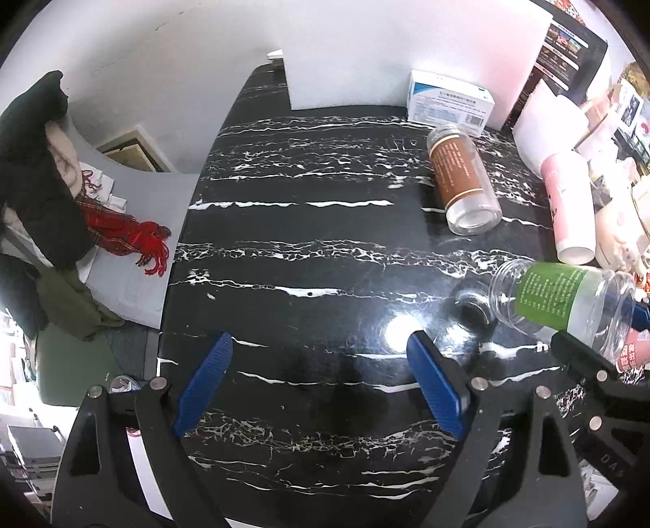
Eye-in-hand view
Measured from the camera, the brown label at pixel column 463, row 183 is twenty centimetres away.
The spot at column 466, row 132 lies at roughly thirty centimetres from the camera.
The distance from the camera to the black marble table at pixel column 309, row 228 is twenty-six centimetres.
From where the picture was taken, the spot at column 183, row 330 is about twenty-three centimetres away.
Between the spot at column 351, row 287 and the spot at column 389, row 110, the object deeper in the scene is the spot at column 389, row 110.
The vector from the brown label at pixel column 463, row 183 to the black marble table at pixel column 309, row 228 has a length of seventeen centimetres.
